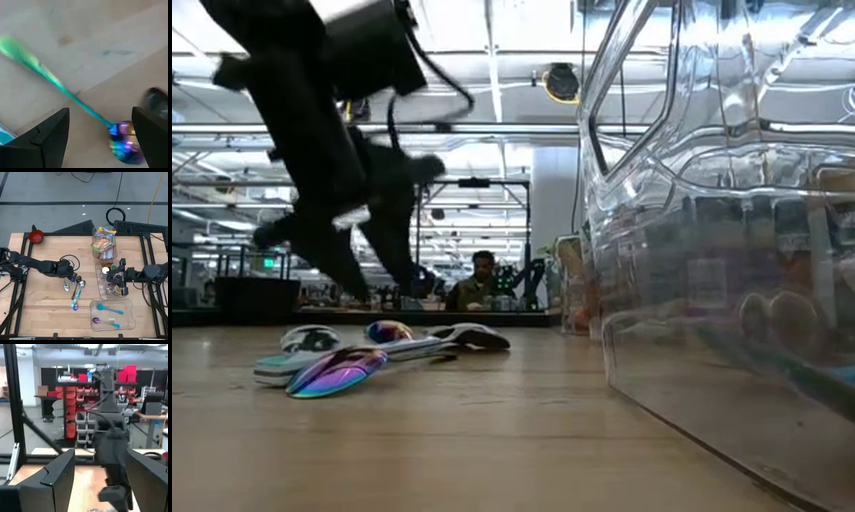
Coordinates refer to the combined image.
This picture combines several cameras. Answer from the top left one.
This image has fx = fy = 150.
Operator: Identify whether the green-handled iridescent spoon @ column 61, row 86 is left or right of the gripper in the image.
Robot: Left.
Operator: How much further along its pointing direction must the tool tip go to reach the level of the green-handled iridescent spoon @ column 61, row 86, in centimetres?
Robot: Roughly 3.2 cm.
